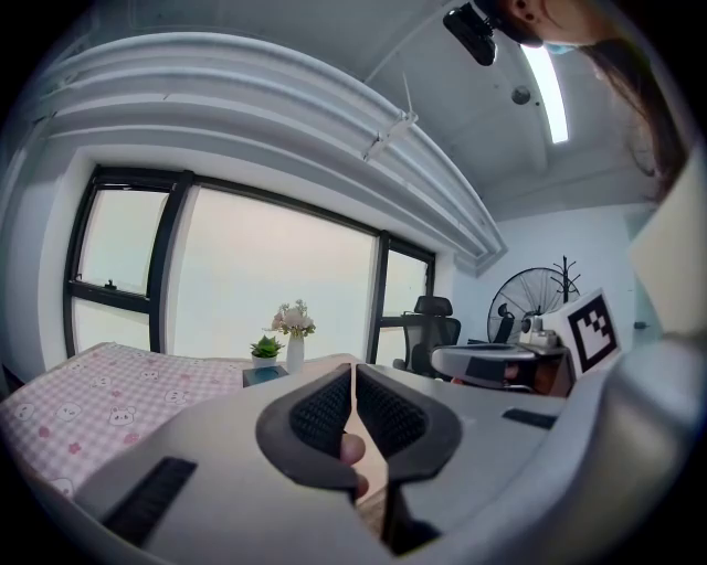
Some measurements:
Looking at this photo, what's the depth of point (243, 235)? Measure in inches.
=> 40.8 in
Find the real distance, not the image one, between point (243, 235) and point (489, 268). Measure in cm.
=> 325.2 cm
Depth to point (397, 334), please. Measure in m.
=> 1.730 m
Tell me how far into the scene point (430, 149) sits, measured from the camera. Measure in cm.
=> 79.6 cm
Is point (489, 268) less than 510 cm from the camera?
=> yes
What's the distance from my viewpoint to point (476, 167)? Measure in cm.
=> 204.7 cm
